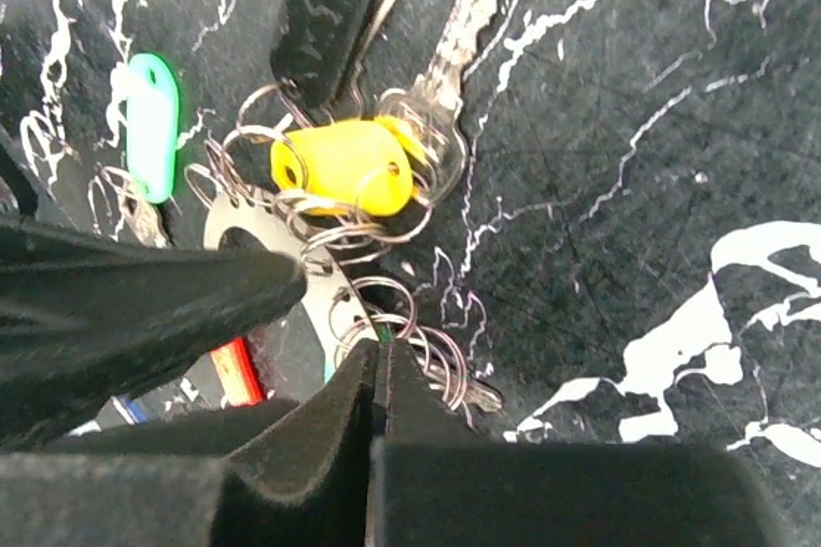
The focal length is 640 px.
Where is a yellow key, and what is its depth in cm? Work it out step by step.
Pixel: (353, 155)
Edge pixels: (333, 199), (356, 120)
Apparent span = sqrt((356 - 333)^2 + (199 - 120)^2) = 82 px
True span ≈ 2.0 cm
Depth = focal length * true span / apparent span = 640 * 2.0 / 82 = 15.6 cm
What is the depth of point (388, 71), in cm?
13.9
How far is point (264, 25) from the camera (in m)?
0.16
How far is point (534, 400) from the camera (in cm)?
15.0
